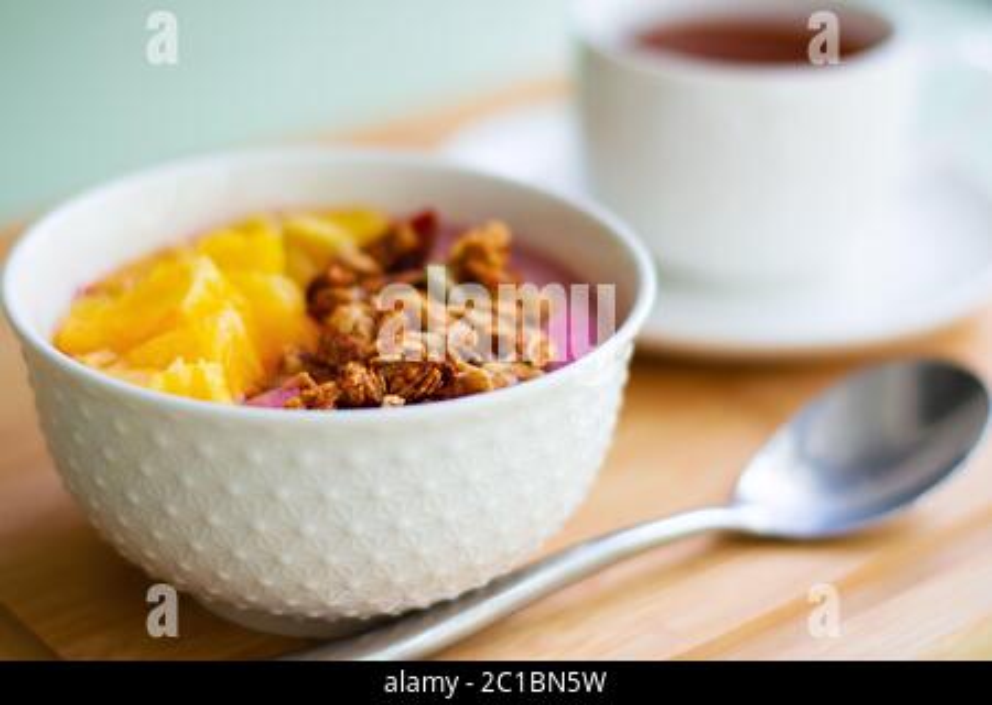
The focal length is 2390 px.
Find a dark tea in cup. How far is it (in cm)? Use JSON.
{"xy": [746, 38], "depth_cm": 62.7}
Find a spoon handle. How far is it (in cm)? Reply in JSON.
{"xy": [514, 591], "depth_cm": 46.0}
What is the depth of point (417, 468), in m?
0.426
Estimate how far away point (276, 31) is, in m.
0.792
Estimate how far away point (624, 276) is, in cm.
48.8
